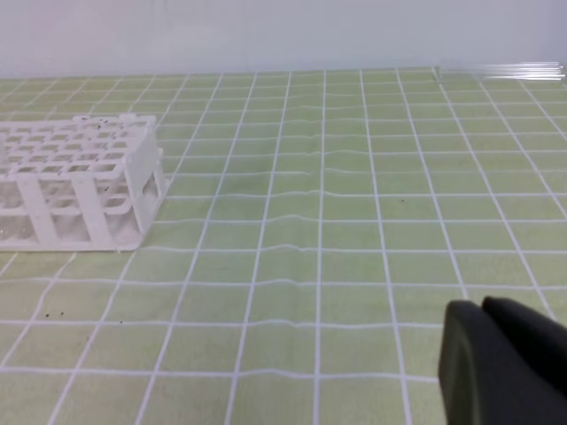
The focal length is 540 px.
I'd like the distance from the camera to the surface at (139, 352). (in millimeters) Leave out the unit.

326

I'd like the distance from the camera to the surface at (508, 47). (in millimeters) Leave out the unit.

696

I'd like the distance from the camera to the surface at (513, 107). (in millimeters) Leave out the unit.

592

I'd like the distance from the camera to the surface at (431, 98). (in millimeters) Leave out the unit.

625

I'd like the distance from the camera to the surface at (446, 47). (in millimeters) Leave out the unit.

706

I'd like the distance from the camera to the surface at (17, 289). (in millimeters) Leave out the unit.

384

